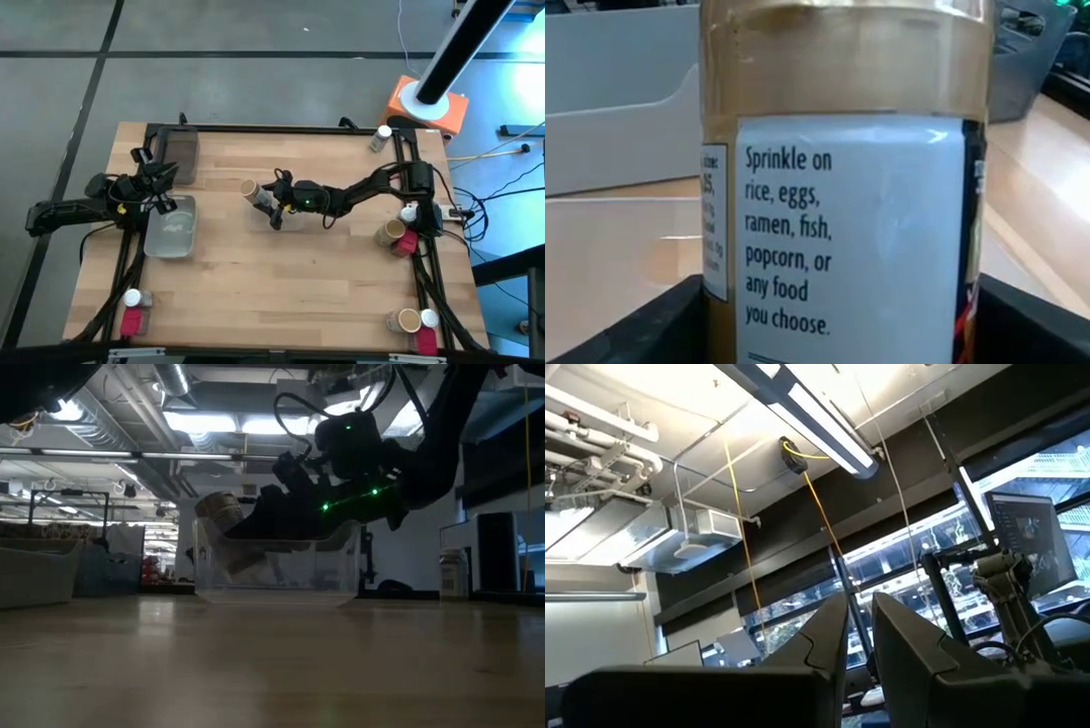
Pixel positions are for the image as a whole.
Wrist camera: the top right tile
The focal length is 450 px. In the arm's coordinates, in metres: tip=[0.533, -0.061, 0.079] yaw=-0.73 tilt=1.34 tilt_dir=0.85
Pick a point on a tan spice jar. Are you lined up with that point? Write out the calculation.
Tan spice jar: at (843, 224)
Where the gripper would land, going straight down: (830, 299)
Offset right in the picture ≈ -0.001 m
Offset up in the picture ≈ -0.022 m (as if seen from straight overhead; perspective puts the point's pixel above the landing spot)
Picture right, in the arm's axes = (cos(yaw), sin(yaw)) = (cos(-0.73), sin(-0.73)) = (0.745, -0.667)
Picture up, in the arm's axes = (-sin(yaw), cos(yaw)) = (0.667, 0.745)
Move = offset right * picture right + offset up * picture up = -0.001 * (0.745, -0.667) + (-0.022) * (0.667, 0.745) = (-0.015, -0.016) m
New position = tip + move = (0.533, -0.061) + (-0.015, -0.016) = (0.518, -0.077) m
Distance to move = sqrt((-0.015)^2 + (-0.016)^2) = 0.022 m
Lined up (within 0.02 m)? 0.022 >= 0.02, so no
